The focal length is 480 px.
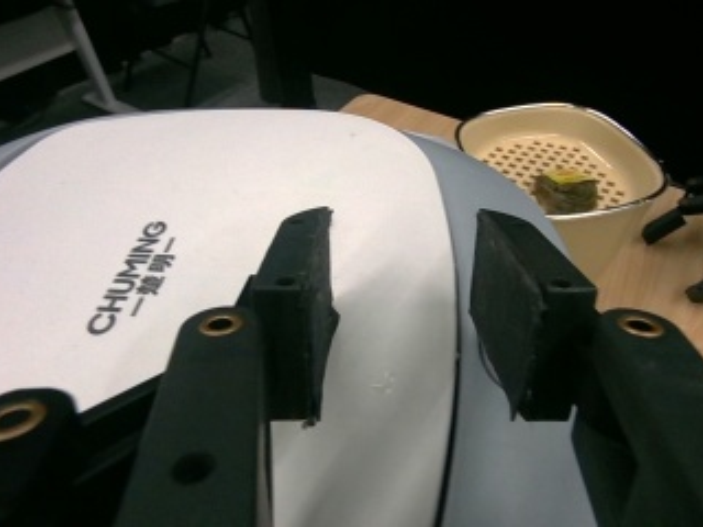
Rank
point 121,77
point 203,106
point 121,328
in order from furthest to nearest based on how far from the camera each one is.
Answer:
1. point 121,77
2. point 203,106
3. point 121,328

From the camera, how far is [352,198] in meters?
0.148

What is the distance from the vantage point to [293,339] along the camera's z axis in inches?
3.03

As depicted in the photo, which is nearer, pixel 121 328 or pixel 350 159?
pixel 121 328

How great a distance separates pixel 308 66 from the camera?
5.050ft

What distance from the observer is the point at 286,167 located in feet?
0.527

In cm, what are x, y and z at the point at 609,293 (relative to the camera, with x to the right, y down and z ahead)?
(23.9, 2.7, 42.9)

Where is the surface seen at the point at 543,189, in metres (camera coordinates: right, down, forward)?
(0.150, -0.057, 0.364)

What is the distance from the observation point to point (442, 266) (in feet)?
0.413

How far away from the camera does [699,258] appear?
0.454 m

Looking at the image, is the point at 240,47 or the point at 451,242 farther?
the point at 240,47

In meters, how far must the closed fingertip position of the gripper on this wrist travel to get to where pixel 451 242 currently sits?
0.026

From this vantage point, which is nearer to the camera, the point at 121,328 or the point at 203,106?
the point at 121,328

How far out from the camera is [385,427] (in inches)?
4.11

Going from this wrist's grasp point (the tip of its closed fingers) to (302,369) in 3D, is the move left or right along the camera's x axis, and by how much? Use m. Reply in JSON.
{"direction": "left", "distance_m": 0.023}

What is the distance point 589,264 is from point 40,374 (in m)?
0.361

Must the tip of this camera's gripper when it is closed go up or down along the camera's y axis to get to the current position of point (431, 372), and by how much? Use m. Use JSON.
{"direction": "down", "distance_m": 0.023}

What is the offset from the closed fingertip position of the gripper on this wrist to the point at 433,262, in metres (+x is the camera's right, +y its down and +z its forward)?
(0.008, -0.002, 0.017)

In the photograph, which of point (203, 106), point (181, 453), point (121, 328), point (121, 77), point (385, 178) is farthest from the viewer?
point (121, 77)

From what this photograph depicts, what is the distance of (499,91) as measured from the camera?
104.7 cm

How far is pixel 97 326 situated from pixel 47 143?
0.309 feet

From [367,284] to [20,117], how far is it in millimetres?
2355

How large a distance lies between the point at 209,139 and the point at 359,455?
12.3cm

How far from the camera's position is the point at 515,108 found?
0.409 meters

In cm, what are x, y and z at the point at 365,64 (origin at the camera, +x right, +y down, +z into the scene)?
(4.1, -54.6, 130.7)

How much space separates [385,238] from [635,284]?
0.396 meters

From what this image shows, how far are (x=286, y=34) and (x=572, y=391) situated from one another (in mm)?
1610
